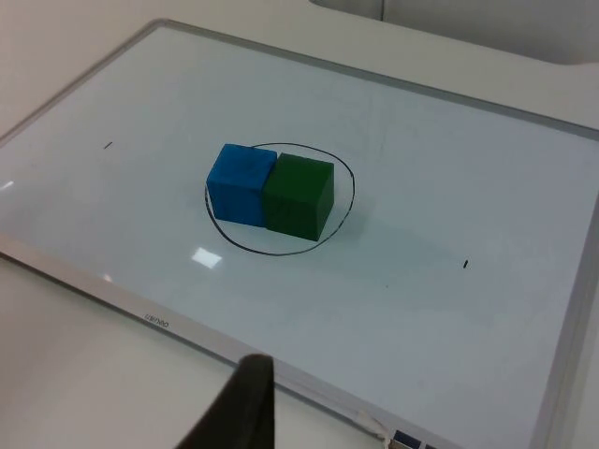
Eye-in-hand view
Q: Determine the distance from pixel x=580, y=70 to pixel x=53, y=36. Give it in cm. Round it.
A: 65
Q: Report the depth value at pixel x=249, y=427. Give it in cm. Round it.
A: 9
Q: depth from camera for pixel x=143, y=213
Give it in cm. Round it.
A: 53
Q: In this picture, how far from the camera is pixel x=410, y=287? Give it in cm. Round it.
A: 46
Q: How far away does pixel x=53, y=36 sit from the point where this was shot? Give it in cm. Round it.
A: 75
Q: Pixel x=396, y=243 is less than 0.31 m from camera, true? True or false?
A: false
